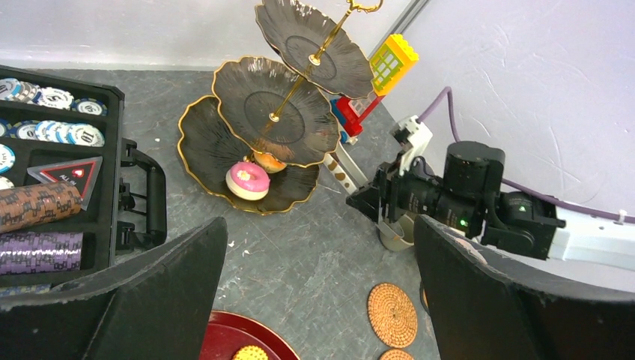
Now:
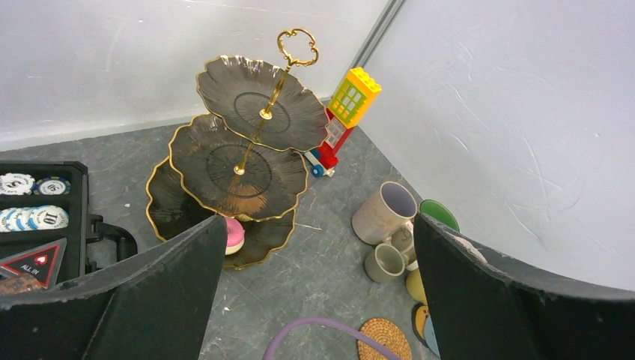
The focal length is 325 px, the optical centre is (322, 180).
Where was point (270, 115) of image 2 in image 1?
[319, 62]
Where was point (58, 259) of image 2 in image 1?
[94, 175]
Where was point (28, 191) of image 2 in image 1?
[67, 107]
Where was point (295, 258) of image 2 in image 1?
[314, 215]
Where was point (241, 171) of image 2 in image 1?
[276, 118]
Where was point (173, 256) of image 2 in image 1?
on the gripper
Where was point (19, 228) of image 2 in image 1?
[57, 140]
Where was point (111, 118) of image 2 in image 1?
[146, 54]
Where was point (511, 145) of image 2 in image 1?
[535, 134]
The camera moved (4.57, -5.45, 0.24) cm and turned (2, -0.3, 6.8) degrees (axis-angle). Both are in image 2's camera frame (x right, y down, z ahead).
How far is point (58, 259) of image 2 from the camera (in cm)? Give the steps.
Same point in image 1: (94, 175)
Lens distortion: small
With the camera's turn undone = (94, 175) rotated by (-2, 0.3, -6.8) degrees = (98, 213)
Parallax in y = 213 - 259 = -46 px
Pixels from centre = 213 - 180 = 33 px
Depth = (focal length * move down - pixels from centre * move ahead) / parallax = (325 * (-5.45) - 33 * 0.24) / (-46) = (-1771.25 - 7.92) / (-46) = -1779.17 / (-46) = 38.7 cm
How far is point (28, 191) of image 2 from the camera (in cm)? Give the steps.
Same point in image 1: (67, 107)
Lens distortion: small
With the camera's turn undone = (67, 107) rotated by (-2, 0.3, -6.8) degrees = (65, 149)
Parallax in y = 149 - 191 = -42 px
Pixels from centre = 149 - 180 = -31 px
Depth = (focal length * move down - pixels from centre * move ahead) / parallax = (325 * (-5.45) - (-31) * 0.24) / (-42) = (-1771.25 - (-7.44)) / (-42) = -1763.81 / (-42) = 42.0 cm
